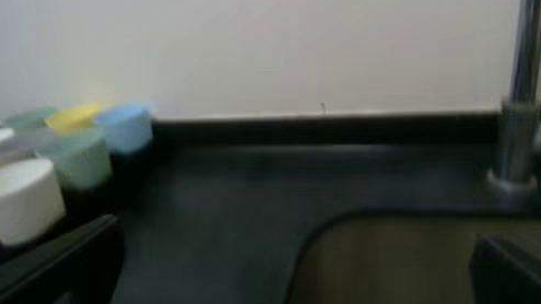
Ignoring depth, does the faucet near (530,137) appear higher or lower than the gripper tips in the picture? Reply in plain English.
The faucet near (530,137) is higher in the picture.
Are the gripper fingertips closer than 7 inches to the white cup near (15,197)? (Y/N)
N
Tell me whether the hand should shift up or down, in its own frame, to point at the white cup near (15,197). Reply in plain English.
In the gripper's own frame, the vertical direction toward the white cup near (15,197) is down.
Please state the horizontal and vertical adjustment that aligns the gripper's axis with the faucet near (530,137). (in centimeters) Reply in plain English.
The sideways and vertical offset from the gripper's axis to the faucet near (530,137) is 23 centimeters to the right and 11 centimeters down.
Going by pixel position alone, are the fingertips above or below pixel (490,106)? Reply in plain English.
In the image, the fingertips are below pixel (490,106).
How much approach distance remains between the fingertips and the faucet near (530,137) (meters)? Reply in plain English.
The axial distance from the jaws to the faucet near (530,137) is 0.24 meters.
